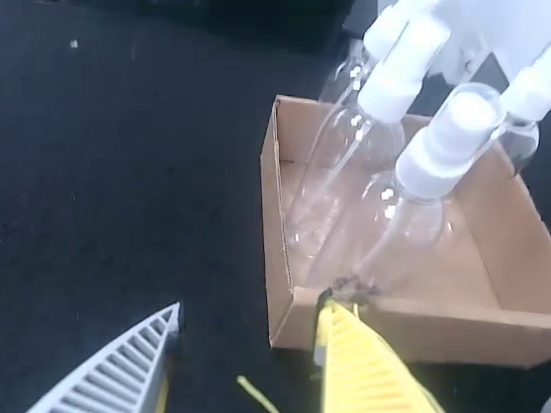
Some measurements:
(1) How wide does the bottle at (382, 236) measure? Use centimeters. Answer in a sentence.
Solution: Measured across, the bottle at (382, 236) comes to 3.2 centimeters.
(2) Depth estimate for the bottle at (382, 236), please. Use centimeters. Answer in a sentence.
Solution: The distance between the lens and the bottle at (382, 236) is 19.4 centimeters.
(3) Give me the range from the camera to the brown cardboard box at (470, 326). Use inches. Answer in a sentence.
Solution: The distance between the lens and the brown cardboard box at (470, 326) is 8.8 inches.
